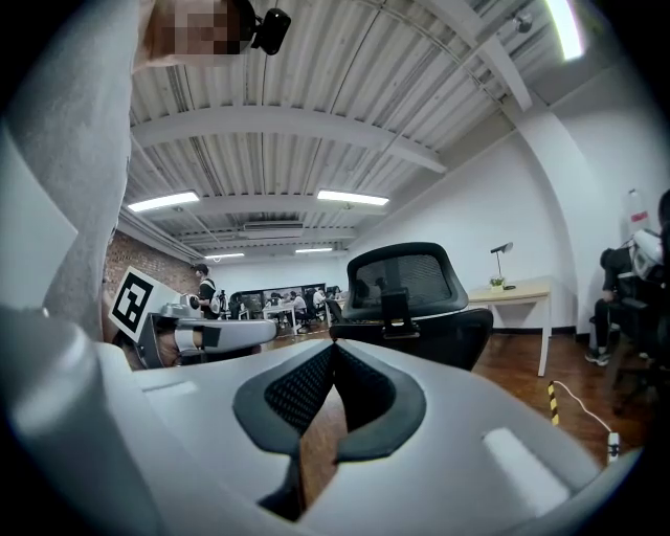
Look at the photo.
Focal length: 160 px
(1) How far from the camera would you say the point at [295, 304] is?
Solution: 4.01 m
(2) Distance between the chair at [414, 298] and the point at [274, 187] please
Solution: 2.95 m
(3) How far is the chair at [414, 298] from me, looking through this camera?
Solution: 0.37 m
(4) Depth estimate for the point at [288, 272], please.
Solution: 5.08 m
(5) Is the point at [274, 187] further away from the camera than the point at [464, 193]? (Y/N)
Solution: Y
